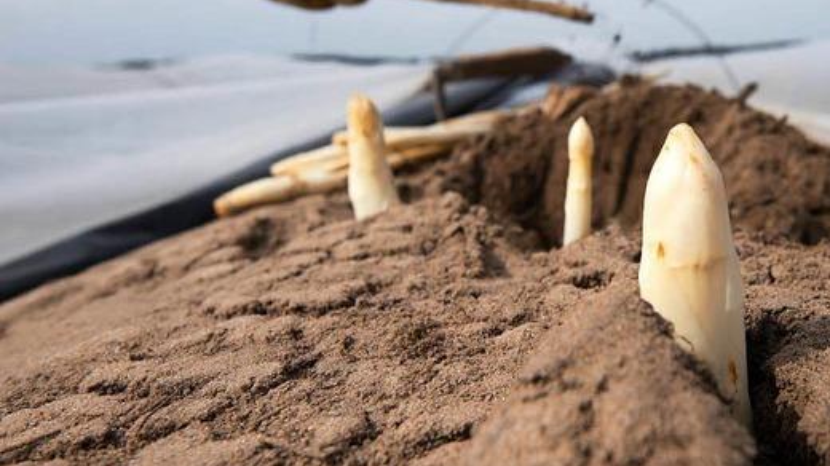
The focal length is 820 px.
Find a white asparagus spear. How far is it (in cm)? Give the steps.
Location: (696, 262)
Edge pixels: (667, 134), (747, 425)
Size in the image = √((747 − 667)² + (425 − 134)²) = 302 px
Real size ≈ 8.4 cm
Depth = focal length × real size ÷ size in the image = 820 × 8.4 ÷ 302 = 22.8 cm
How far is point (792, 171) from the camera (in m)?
0.435
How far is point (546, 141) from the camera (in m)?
0.534
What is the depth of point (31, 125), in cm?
60.5
